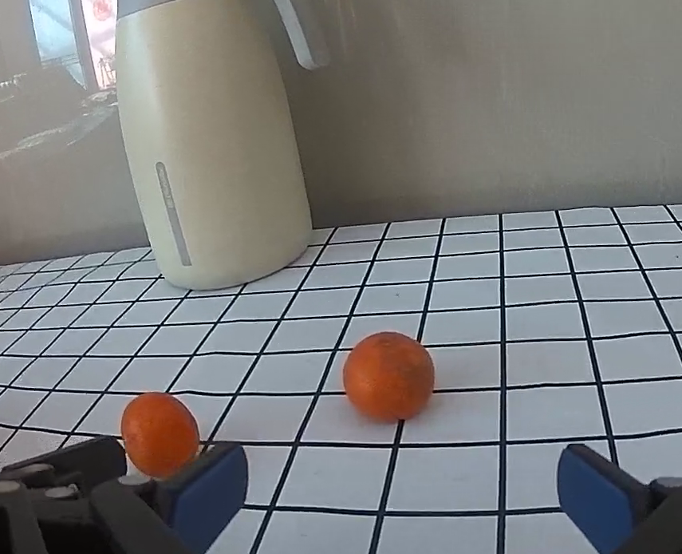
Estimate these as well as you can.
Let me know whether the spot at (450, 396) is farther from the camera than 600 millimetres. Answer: No.
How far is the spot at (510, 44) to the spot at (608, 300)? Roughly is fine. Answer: Around 236 millimetres.
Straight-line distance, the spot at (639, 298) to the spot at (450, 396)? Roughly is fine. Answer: Around 138 millimetres.
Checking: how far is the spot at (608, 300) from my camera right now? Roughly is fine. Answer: Around 324 millimetres.
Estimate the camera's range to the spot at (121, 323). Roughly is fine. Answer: Around 422 millimetres.
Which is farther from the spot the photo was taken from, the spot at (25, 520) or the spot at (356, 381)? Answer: The spot at (356, 381).
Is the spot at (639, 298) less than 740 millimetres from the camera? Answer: Yes.
